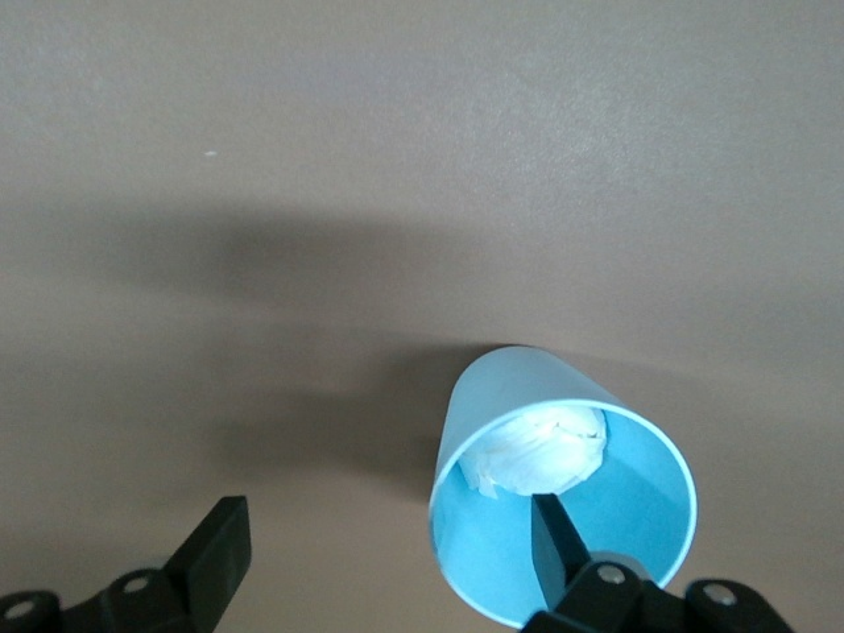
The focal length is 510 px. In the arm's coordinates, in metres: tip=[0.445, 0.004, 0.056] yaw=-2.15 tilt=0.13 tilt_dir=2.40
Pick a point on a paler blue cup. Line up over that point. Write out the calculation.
Paler blue cup: at (634, 511)
Spot straight below the gripper: (401, 425)
Error right in the image ≈ 0.077 m
Error up in the image ≈ 0.000 m
Image right, in the arm's axes = (cos(yaw), sin(yaw)) = (cos(-2.15), sin(-2.15)) = (-0.547, -0.837)
Image up, in the arm's axes = (-sin(yaw), cos(yaw)) = (0.837, -0.547)
Move = error right × image right + error up × image up = 0.077 × (-0.547, -0.837) + 0.000 × (0.837, -0.547) = (-0.042, -0.064) m
Goal = tip + move = (0.445, 0.004) + (-0.042, -0.064) = (0.403, -0.060) m
Length of the move = √((-0.042)² + (-0.064)²) = 0.077 m
Lined up before moving (within 0.02 m)? 0.077 ≥ 0.02, so no
